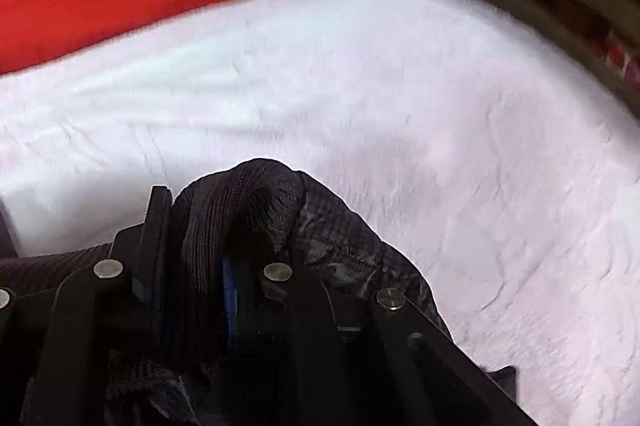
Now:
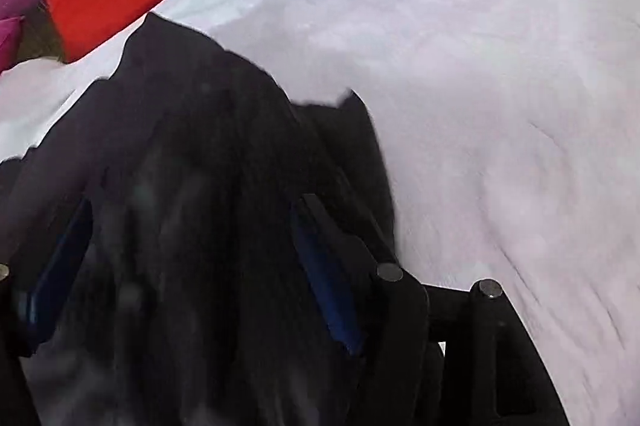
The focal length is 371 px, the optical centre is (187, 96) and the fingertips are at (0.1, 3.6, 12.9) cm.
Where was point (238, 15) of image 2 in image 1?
[260, 120]
